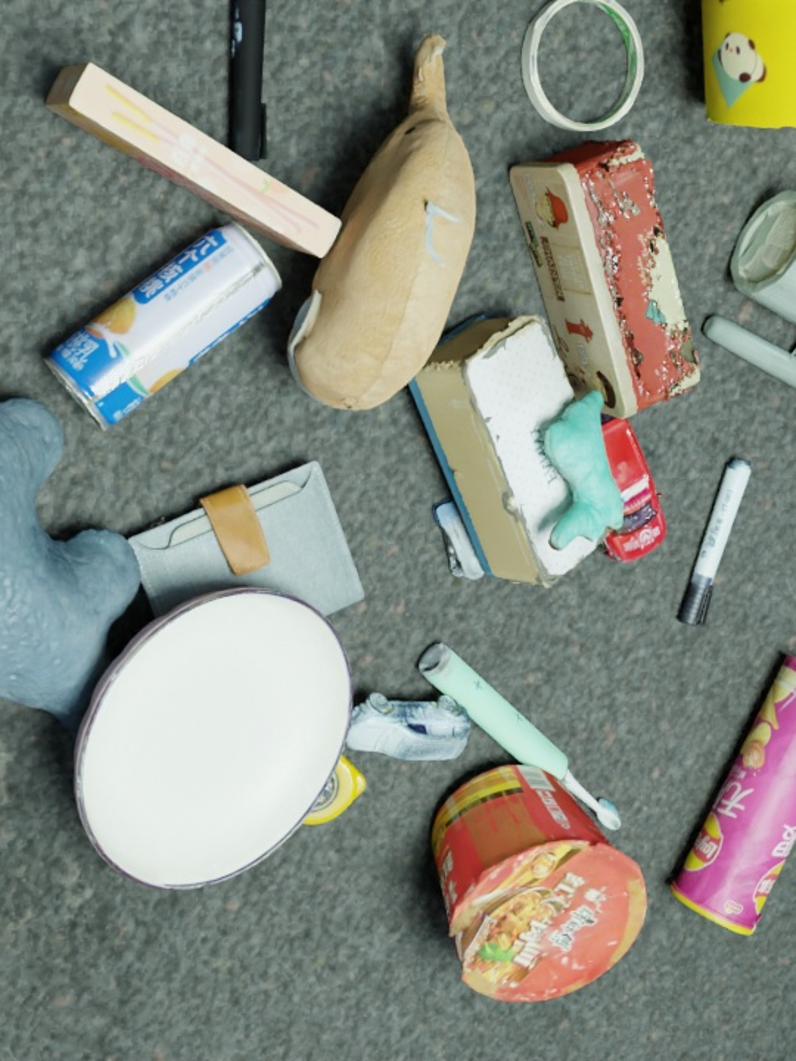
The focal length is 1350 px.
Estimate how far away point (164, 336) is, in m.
0.752
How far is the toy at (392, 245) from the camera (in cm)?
78.1
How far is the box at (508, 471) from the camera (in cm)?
88.2
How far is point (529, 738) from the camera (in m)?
0.961
